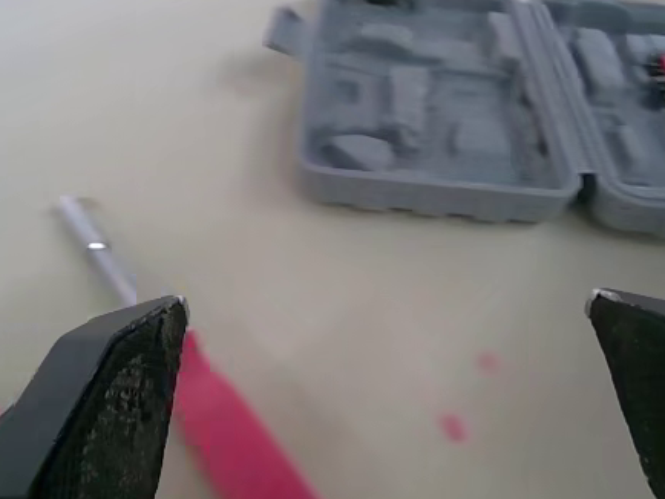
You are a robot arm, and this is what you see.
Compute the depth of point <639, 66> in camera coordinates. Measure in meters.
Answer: It's about 0.331 m away.
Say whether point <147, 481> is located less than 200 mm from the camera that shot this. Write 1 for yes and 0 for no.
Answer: 1
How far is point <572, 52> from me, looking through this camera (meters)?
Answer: It's about 0.338 m away.
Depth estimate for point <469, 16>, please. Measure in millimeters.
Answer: Close to 370 mm.
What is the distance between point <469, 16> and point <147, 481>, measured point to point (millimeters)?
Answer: Around 355 mm, point to point.
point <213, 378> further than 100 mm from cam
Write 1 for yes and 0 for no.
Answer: 1
